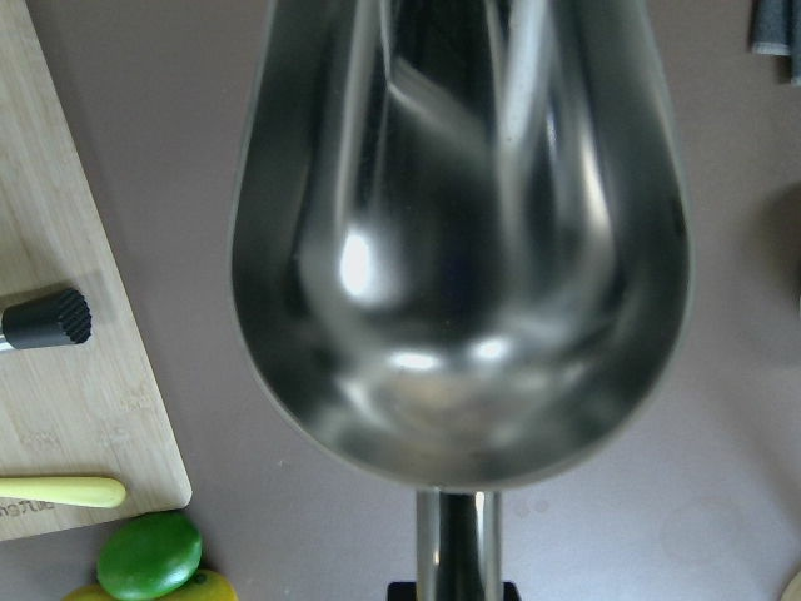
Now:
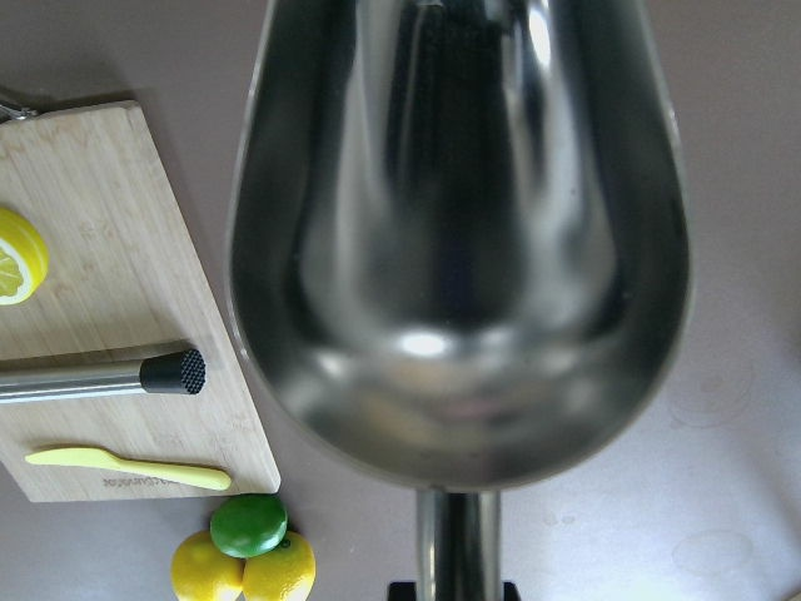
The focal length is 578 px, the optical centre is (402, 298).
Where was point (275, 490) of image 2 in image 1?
[185, 503]
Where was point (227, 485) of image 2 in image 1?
[120, 498]
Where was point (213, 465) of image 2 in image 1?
[101, 471]
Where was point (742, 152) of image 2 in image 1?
[670, 21]
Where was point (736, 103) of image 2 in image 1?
out of view
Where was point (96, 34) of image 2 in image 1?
out of view
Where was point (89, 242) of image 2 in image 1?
out of view
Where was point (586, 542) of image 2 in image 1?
[565, 536]
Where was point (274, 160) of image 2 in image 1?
moved
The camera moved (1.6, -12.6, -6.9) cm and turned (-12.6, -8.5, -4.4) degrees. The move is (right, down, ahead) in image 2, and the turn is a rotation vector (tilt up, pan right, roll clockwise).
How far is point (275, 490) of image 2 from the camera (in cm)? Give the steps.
In image 1: (185, 503)
Lens distortion: small
With the camera's turn undone = (185, 503) rotated by (12.6, 8.5, 4.4) degrees = (277, 350)
Parallax in y = 350 − 490 = -140 px
Pixels from centre = 350 − 298 = 52 px
Depth = (focal length × move down − pixels from centre × move ahead) ÷ parallax = (578 × (-12.6) − 52 × (-6.9)) ÷ (-140) = (-7282.8 − (-358.8)) ÷ (-140) = -6924 ÷ (-140) = 49.5 cm
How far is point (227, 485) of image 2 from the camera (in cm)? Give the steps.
In image 1: (120, 498)
Lens distortion: small
With the camera's turn undone = (120, 498) rotated by (12.6, 8.5, 4.4) degrees = (221, 340)
Parallax in y = 340 − 485 = -145 px
Pixels from centre = 340 − 298 = 42 px
Depth = (focal length × move down − pixels from centre × move ahead) ÷ parallax = (578 × (-12.6) − 42 × (-6.9)) ÷ (-145) = (-7282.8 − (-289.8)) ÷ (-145) = -6993 ÷ (-145) = 48.2 cm
